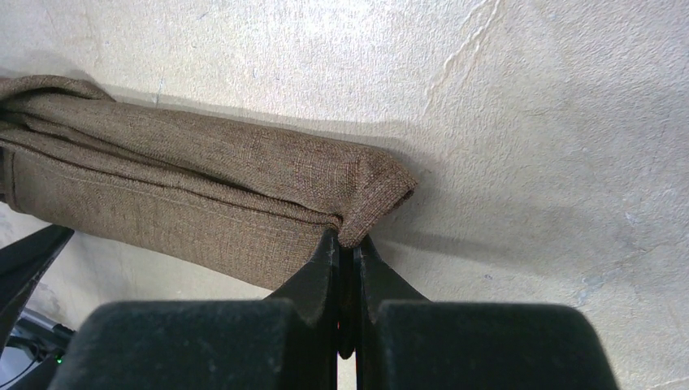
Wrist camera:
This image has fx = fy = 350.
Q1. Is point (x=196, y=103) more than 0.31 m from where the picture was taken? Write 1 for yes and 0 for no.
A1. 0

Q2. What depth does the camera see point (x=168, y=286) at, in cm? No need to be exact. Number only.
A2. 25

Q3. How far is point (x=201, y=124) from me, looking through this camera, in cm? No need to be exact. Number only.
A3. 16

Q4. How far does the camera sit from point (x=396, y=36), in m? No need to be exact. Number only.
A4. 0.11

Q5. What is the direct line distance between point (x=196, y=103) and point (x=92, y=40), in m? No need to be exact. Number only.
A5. 0.06

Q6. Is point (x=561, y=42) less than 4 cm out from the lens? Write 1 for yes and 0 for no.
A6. 0

